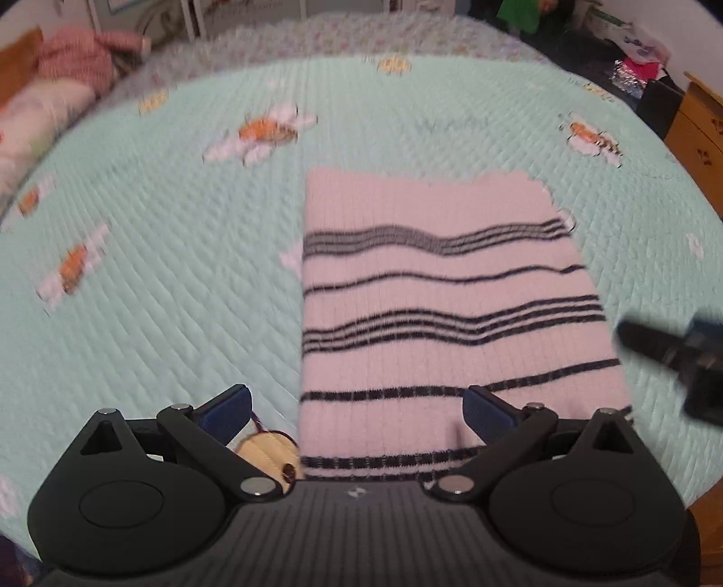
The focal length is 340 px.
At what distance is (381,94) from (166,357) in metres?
0.534

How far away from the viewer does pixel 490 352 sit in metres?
0.196

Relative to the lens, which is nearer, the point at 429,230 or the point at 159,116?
the point at 429,230

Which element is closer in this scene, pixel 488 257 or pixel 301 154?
pixel 488 257

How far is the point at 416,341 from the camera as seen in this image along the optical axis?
0.662ft

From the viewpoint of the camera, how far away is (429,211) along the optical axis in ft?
0.945

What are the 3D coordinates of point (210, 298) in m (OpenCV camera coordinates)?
(-0.132, -0.007, 0.288)

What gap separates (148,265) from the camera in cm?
31.6

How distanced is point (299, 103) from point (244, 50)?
1.844 ft

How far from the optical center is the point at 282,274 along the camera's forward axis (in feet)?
0.984

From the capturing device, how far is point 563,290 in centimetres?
22.2

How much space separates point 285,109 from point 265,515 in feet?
1.911

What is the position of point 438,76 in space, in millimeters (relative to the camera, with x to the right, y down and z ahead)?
(176, -483, 570)

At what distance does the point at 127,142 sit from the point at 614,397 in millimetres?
806

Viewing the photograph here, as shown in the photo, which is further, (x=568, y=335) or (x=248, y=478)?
(x=568, y=335)

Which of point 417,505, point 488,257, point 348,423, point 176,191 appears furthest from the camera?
point 176,191

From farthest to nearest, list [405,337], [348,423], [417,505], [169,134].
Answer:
[169,134]
[405,337]
[348,423]
[417,505]

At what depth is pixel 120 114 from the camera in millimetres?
598

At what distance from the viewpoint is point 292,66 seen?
2.059 ft

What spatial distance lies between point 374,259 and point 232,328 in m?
0.131

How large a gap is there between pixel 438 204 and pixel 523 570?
11.63 inches

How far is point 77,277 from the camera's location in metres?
0.317

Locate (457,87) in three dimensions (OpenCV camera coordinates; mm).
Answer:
(202, -432, 538)
